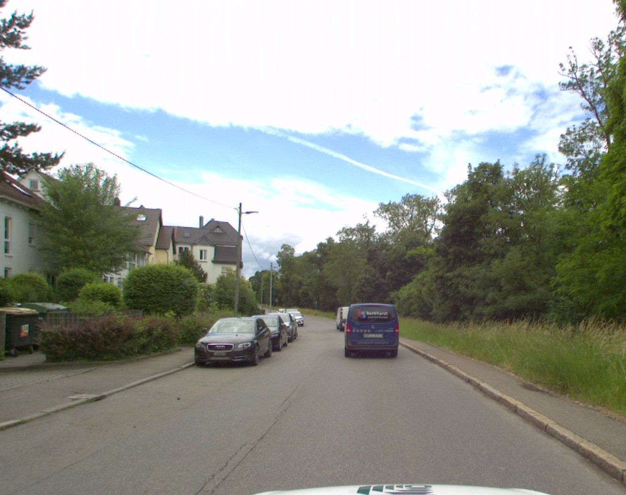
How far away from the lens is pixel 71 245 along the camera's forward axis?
99.2 feet

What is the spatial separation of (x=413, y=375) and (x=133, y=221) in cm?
2839

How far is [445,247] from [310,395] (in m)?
20.8

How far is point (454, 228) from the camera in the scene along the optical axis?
2640 cm

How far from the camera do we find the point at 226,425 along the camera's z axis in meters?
6.52

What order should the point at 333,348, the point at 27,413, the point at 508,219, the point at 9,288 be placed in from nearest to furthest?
the point at 27,413 < the point at 9,288 < the point at 333,348 < the point at 508,219

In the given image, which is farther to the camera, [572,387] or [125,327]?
[125,327]

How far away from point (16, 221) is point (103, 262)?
4.75 m

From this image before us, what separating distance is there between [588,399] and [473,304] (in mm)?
19255

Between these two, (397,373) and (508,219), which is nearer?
(397,373)

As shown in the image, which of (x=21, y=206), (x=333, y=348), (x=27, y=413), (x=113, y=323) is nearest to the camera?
(x=27, y=413)

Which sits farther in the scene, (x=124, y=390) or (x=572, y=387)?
(x=124, y=390)

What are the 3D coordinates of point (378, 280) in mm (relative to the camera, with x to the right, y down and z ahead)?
(9092, 4373, 60815)

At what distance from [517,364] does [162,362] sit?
32.2ft

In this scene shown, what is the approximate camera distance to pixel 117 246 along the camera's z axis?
32.9m

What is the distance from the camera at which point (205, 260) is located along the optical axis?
84586mm

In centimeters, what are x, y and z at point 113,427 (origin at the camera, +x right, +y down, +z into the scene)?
(-278, 254, 677)

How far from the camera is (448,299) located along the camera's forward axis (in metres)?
27.8

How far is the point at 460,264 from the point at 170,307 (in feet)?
52.2

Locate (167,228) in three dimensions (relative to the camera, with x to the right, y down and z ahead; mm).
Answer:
(-19986, -2258, 70372)

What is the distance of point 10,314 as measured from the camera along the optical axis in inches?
547

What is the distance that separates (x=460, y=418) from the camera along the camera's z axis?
6126 mm

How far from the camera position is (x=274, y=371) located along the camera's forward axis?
40.6 feet
